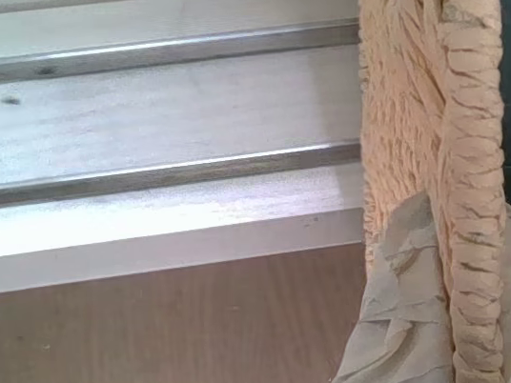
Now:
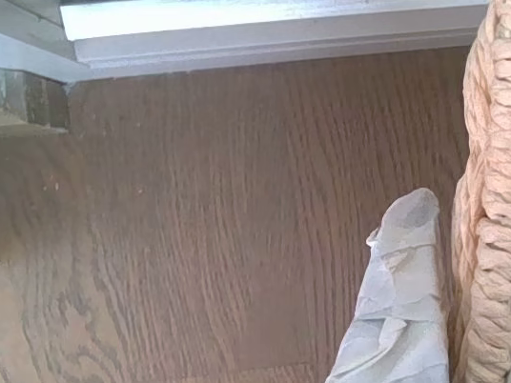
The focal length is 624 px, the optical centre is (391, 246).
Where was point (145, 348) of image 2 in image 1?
out of view
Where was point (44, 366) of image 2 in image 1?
out of view
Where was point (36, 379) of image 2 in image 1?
out of view
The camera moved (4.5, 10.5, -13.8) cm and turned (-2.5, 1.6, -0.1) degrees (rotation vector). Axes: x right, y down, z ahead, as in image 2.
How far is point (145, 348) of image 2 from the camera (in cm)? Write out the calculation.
Same point in image 1: out of view, so can't triangulate
Depth by eye: about 48.1 cm
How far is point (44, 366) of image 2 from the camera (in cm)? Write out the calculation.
Same point in image 1: out of view, so can't triangulate
Depth by eye: about 47.4 cm
